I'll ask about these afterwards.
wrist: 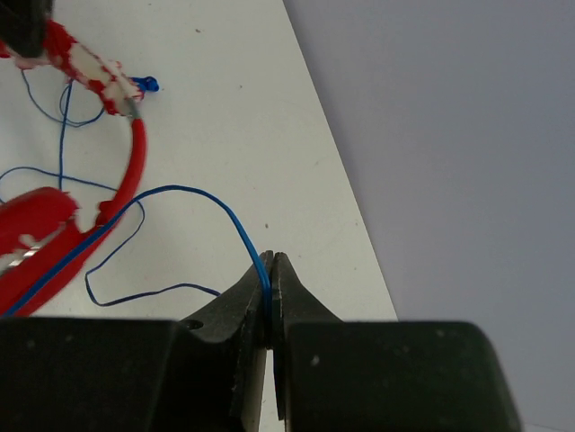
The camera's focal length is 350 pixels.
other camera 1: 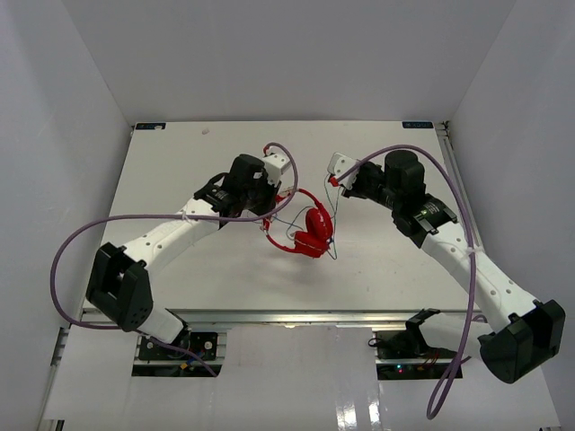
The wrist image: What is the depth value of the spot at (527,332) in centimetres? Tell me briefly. 52.3 cm, roughly.
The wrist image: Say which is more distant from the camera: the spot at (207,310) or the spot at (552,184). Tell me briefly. The spot at (552,184) is farther.
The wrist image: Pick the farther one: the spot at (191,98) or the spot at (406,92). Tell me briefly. The spot at (406,92) sits farther back.
